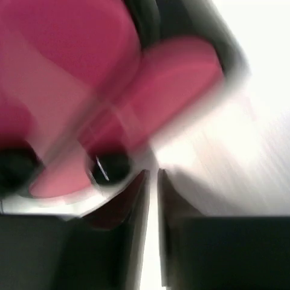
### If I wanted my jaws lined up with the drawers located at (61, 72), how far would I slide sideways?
2.9 centimeters to the left

